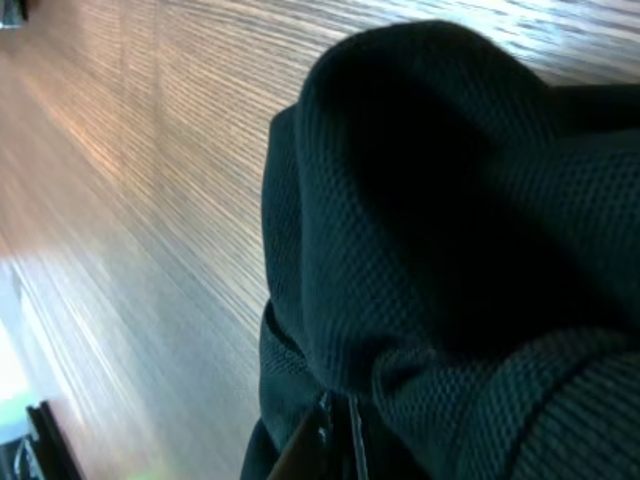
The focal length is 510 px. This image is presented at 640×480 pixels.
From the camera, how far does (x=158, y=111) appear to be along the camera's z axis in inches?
8.55

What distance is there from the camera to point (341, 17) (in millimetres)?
125

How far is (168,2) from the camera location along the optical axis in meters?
0.192

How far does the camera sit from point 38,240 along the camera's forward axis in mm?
447

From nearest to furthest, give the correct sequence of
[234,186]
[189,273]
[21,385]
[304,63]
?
[304,63], [234,186], [189,273], [21,385]

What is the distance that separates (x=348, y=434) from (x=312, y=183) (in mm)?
38

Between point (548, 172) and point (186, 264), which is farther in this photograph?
point (186, 264)

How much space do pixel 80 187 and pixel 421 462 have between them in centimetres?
30.6

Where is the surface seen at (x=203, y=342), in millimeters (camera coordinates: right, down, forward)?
(-50, 44, 225)

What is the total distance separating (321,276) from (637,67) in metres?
0.061

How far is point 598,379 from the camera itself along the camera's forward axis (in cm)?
5.9

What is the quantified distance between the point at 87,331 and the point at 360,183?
353mm

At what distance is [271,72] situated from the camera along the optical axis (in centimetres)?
15.1

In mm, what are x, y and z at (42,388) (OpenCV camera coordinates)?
(-303, 163, 579)

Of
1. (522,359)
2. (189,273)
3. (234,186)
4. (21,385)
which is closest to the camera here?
(522,359)

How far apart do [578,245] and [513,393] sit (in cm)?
2.4

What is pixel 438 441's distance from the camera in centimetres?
6.8

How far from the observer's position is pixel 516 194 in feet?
0.242

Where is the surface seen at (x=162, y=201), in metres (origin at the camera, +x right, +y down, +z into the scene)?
(-0.069, -0.017, 0.230)

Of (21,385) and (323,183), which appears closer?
(323,183)

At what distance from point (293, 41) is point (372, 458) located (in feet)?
0.373

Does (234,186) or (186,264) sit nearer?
(234,186)

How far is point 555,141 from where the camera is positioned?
0.071 metres
